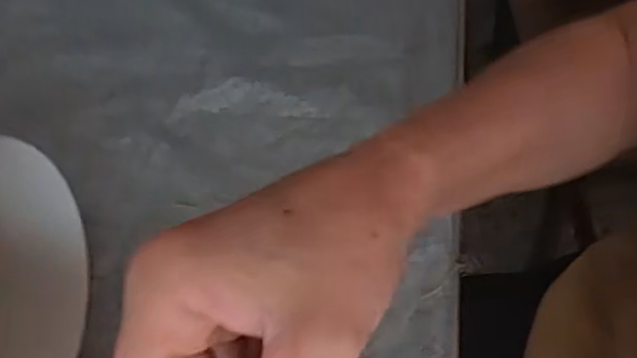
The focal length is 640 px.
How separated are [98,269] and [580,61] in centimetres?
35.1

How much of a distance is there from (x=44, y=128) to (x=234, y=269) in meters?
0.399

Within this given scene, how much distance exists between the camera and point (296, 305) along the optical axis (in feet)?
0.652

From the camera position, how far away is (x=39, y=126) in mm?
548

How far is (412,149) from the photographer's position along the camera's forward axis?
23.3cm

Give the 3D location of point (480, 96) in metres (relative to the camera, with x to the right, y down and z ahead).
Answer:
(0.073, -0.037, 0.276)

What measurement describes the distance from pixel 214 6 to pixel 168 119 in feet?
0.431

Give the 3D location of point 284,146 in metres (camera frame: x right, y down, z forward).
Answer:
(-0.024, -0.026, 0.527)

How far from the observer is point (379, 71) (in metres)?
0.552

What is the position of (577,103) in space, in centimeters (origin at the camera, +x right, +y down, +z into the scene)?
(14.3, -4.2, 33.3)

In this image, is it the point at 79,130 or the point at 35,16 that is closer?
the point at 79,130

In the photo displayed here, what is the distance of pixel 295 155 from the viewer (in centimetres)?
52.3

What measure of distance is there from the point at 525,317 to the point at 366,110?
0.212 m

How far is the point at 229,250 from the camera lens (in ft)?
0.664

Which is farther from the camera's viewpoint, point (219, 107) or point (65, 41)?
point (65, 41)

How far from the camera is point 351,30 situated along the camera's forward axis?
0.588 meters

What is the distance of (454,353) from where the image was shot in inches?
15.81

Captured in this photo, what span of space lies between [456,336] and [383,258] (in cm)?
22.4

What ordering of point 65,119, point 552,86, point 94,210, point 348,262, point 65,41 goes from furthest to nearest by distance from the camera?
point 65,41, point 65,119, point 94,210, point 552,86, point 348,262

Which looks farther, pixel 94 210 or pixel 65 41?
pixel 65 41

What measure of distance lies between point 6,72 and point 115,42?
0.294 feet

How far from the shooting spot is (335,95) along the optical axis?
54.3 centimetres

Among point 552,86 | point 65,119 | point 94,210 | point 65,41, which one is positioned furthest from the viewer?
point 65,41
